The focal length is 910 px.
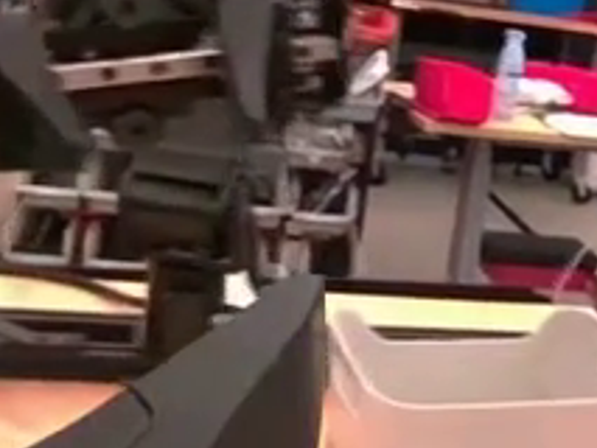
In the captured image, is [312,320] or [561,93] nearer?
[312,320]

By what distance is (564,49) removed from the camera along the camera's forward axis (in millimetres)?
4115

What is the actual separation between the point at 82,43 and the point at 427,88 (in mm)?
2025

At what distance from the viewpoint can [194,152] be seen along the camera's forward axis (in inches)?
23.76

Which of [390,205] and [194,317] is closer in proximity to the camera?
[194,317]

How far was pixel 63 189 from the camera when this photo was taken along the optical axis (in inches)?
90.49

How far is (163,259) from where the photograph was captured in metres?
0.635

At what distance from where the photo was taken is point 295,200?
88.97 inches

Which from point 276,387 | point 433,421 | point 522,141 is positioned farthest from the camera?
point 522,141

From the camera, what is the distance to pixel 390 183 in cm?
413.8

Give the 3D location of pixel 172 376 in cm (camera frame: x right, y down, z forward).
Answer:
(-1.0, 1.3, 7.9)

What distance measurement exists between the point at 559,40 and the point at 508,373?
375.9 cm

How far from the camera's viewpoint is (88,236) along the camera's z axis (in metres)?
2.300

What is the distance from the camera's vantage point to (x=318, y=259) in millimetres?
2342

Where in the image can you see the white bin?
(483, 404)

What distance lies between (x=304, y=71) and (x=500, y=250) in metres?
2.533

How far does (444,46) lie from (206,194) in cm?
356.1

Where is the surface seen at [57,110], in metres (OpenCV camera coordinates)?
(-0.080, -0.039, 0.317)
